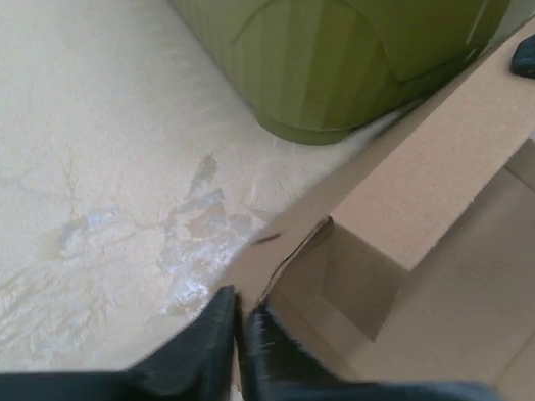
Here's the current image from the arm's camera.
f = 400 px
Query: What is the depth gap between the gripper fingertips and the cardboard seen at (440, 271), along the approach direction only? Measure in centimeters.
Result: About 6.4 centimeters along the axis.
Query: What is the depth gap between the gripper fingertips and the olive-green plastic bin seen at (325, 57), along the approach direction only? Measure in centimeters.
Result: About 12.7 centimeters along the axis.
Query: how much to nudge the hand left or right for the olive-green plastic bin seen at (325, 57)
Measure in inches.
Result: 1.6 inches right or so.
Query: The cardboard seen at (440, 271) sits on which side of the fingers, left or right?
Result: Right.
